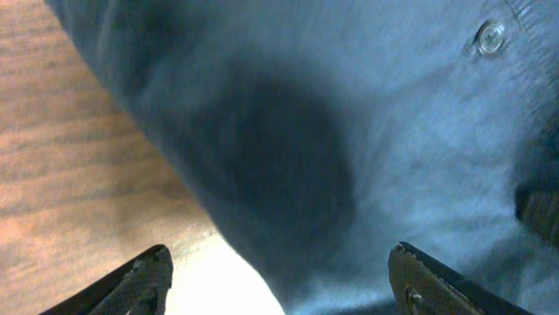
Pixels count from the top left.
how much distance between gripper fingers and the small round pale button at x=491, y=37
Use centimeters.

15.0cm.

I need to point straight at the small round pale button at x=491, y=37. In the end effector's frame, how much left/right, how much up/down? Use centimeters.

10.6cm to the right and 6.4cm up.

